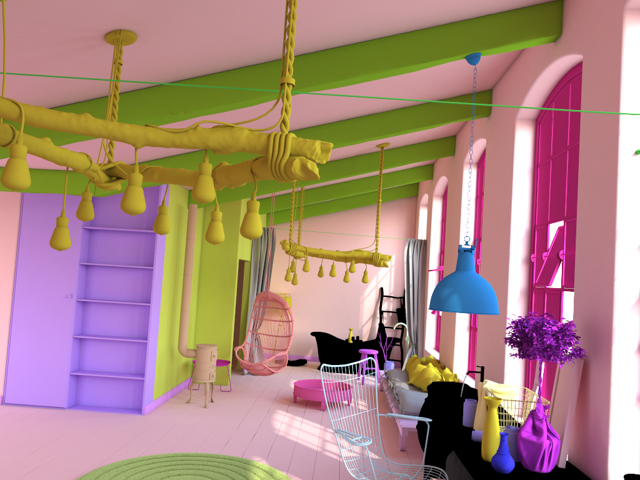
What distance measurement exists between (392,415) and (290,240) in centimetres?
350

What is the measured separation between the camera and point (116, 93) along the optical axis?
3.47 meters

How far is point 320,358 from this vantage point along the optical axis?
11226 mm

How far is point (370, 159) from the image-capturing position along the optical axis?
8317 millimetres

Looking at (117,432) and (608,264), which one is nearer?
(608,264)

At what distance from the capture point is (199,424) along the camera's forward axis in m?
6.76

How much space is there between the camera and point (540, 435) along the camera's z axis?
3292 mm

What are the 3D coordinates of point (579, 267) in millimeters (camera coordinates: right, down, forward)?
(1714, 137, 3659)

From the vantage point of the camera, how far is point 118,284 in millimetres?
7360

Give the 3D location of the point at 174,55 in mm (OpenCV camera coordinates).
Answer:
(-1023, -1341, 3901)

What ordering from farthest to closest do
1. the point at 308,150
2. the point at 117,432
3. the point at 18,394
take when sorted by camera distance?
the point at 18,394, the point at 117,432, the point at 308,150

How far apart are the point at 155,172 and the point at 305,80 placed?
159cm

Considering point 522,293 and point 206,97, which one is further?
point 522,293

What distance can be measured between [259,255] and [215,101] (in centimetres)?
646

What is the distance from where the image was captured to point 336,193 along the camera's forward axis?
10.3 meters

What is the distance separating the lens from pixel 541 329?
3449 mm

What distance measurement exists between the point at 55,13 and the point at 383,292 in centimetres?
994

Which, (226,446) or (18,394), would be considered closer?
(226,446)

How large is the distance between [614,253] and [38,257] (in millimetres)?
6649

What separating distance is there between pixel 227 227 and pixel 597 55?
6.71 metres

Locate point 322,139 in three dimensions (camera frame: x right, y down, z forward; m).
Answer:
(0.03, -1.22, 6.32)

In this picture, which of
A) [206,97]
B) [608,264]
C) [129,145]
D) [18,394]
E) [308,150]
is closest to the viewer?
[308,150]

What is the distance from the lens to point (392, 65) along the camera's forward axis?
427 cm
